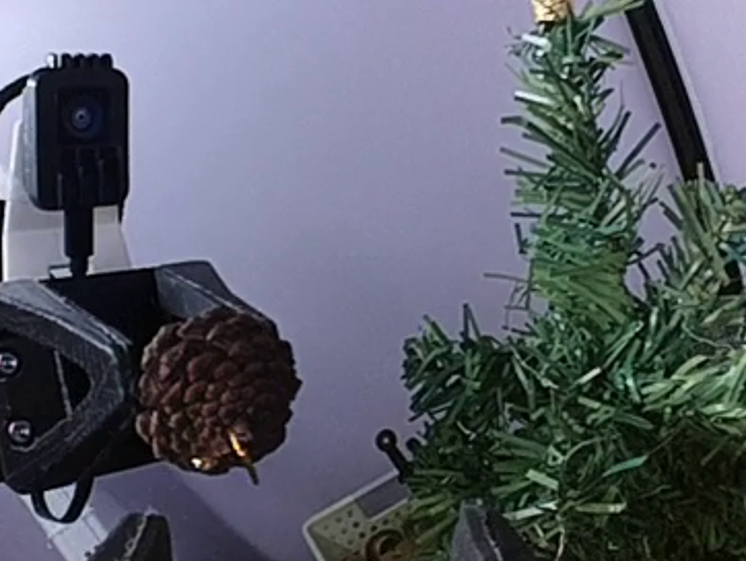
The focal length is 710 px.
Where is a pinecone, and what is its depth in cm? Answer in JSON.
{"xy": [215, 386], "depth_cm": 15.0}
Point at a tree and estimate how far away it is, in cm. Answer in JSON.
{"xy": [658, 413], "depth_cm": 15.9}
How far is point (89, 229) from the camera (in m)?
0.25
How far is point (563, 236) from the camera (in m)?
0.18
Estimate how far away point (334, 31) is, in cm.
73.1
